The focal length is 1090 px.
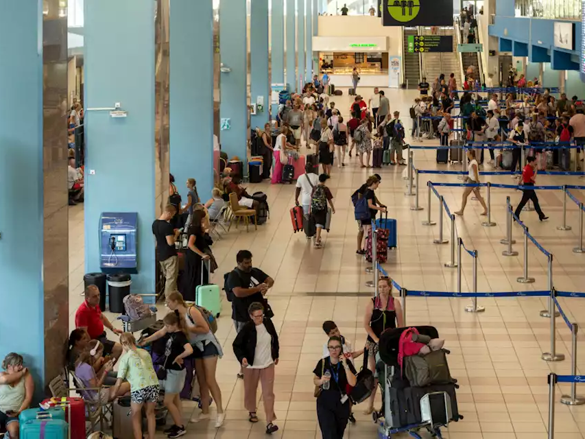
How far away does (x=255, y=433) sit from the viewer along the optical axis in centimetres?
1038

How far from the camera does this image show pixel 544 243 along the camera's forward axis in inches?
767

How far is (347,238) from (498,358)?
7731 millimetres

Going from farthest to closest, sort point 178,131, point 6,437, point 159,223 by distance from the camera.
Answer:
point 178,131 > point 159,223 > point 6,437

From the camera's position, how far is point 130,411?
10091mm

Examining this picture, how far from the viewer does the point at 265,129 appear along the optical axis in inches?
1100

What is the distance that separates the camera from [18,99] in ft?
33.7

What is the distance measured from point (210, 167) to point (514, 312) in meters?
8.06

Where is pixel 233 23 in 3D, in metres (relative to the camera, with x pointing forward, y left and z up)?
(27.31, 1.48, 4.92)

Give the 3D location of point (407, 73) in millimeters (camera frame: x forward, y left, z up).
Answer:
(62955, -6589, 8391)

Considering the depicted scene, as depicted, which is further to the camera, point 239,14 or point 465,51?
point 465,51

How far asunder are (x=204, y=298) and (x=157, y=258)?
1.88m

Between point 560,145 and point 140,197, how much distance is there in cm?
1407

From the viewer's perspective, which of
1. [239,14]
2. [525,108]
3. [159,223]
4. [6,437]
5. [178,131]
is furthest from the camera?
[525,108]

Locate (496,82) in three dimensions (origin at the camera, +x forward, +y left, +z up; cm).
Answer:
(5664, -1055, 707)

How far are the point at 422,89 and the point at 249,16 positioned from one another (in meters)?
21.4

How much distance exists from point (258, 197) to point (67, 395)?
1144cm

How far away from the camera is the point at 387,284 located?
11.1 metres

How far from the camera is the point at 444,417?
954 centimetres

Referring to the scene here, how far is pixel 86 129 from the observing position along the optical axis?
15.5 meters

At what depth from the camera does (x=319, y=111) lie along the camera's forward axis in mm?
37735

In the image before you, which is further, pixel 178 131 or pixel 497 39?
pixel 497 39

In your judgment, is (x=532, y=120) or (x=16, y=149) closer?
(x=16, y=149)
